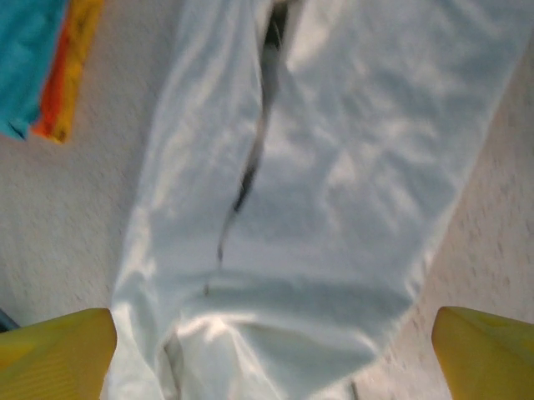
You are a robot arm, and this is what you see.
1. how far is the hand from the orange t-shirt at pixel (71, 70) at the finger tips
(in inches)
15 inches
2. Is the folded teal t-shirt at pixel (29, 58) located on the left relative to the gripper in this image?
yes
